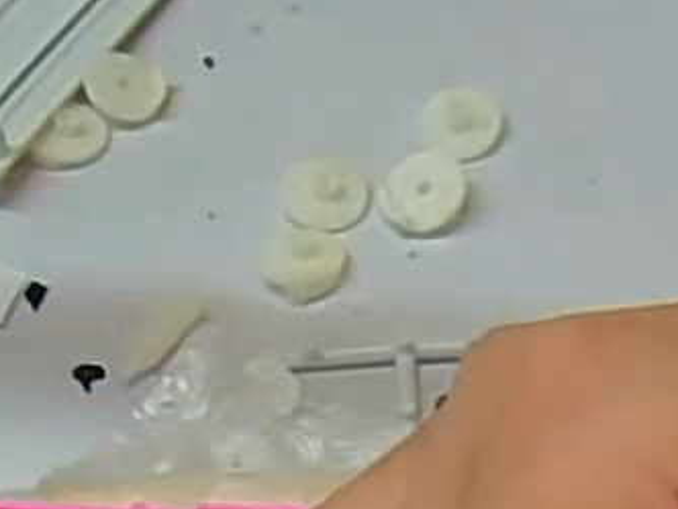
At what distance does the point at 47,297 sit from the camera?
374mm

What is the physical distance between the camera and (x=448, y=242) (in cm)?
38.0

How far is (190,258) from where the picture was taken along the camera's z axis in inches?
14.93

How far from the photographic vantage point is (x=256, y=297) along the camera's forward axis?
0.365m

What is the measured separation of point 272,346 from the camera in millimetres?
354

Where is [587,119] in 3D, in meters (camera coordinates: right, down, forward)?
(0.069, -0.037, 0.405)

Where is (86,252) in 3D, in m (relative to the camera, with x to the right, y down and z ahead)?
(-0.068, -0.001, 0.384)

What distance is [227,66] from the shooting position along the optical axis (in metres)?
0.431

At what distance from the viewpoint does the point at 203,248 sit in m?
0.381

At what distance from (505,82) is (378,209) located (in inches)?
2.26

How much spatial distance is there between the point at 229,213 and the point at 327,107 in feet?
0.154

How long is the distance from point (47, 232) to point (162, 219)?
0.032 m

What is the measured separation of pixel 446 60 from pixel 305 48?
0.044 meters

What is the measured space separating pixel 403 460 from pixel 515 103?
217 millimetres

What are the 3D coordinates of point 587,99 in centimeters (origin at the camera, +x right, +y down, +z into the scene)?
(6.9, -4.3, 40.9)

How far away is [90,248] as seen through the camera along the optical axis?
38.5cm

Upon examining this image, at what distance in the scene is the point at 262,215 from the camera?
385 millimetres

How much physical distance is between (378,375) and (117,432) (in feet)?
0.214
